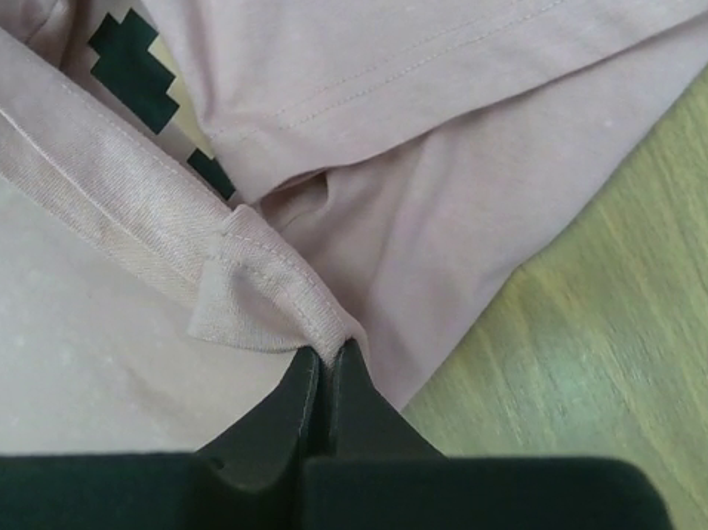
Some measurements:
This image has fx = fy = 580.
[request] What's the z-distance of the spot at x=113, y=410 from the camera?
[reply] About 216 millimeters.
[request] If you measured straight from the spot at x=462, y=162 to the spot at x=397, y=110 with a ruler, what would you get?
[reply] About 26 millimeters.
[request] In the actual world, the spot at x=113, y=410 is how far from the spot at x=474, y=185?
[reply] About 155 millimeters.
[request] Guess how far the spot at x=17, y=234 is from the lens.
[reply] About 211 millimeters.
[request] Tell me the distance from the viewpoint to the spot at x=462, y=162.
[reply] About 186 millimeters.
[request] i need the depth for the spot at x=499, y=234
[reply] About 186 millimeters.
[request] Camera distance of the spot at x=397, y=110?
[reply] About 182 millimeters.
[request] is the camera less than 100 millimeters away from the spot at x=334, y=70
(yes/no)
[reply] No.
